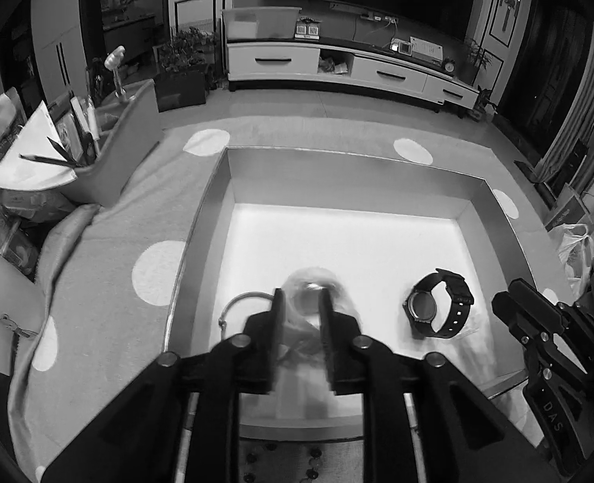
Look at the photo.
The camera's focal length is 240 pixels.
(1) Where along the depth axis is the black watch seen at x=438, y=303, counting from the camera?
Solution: 199 millimeters
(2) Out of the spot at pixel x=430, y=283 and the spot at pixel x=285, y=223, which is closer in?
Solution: The spot at pixel x=430, y=283
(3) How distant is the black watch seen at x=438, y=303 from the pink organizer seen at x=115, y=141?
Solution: 400 millimeters
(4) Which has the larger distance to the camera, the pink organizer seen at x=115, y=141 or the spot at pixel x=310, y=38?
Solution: The spot at pixel x=310, y=38
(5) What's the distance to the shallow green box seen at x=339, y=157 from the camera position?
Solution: 199 millimeters
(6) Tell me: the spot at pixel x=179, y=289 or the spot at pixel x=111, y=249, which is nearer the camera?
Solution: The spot at pixel x=179, y=289
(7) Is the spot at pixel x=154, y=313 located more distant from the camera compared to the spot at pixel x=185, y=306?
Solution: Yes
